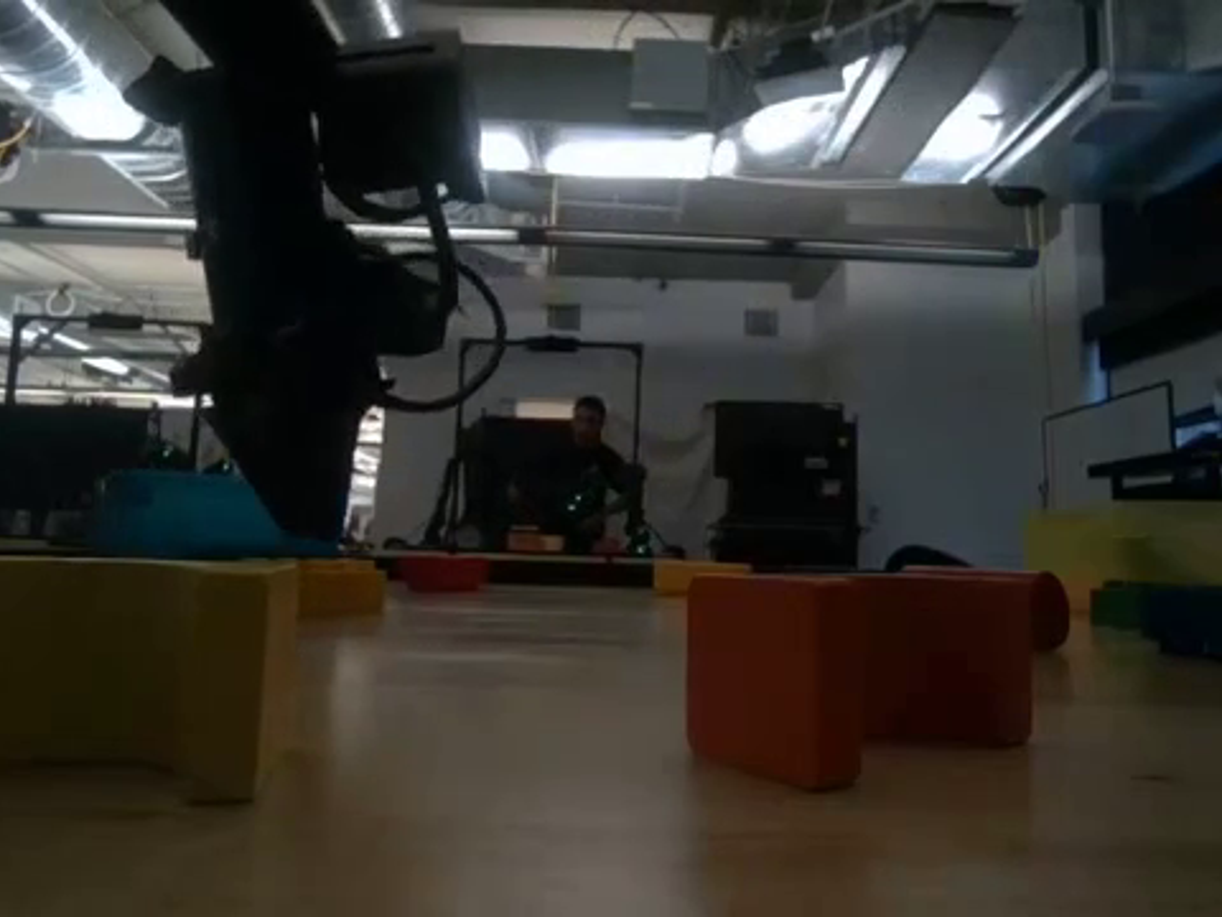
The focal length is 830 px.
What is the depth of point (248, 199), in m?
0.359
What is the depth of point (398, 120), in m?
0.358
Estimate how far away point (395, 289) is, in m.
0.404
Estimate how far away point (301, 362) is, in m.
0.307
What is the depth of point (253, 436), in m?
0.401
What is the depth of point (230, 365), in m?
0.398
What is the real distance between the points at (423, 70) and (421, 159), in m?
0.036
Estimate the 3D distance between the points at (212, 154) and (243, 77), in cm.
3.7
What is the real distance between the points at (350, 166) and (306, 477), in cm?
13.9
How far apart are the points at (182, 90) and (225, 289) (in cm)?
8.8
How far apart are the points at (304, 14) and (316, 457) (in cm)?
18.8
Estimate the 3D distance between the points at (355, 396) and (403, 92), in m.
0.132
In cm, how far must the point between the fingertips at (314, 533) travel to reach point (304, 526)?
1.6
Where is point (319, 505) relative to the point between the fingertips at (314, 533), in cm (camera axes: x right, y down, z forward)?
1.1, -1.5, -2.2
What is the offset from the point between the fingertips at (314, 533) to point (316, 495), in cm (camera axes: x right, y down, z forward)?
1.0, -1.9, -2.4
